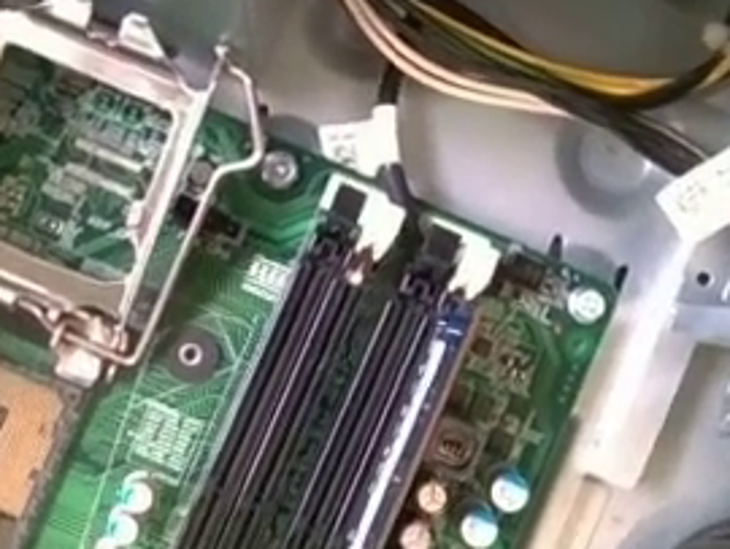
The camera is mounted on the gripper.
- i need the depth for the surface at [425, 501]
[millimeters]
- Around 218 mm
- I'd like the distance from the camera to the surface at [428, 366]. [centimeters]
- Around 21.7 cm
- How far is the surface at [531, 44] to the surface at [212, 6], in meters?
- Around 0.094 m
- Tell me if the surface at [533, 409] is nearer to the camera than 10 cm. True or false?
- False
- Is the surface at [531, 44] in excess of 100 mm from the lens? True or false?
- True
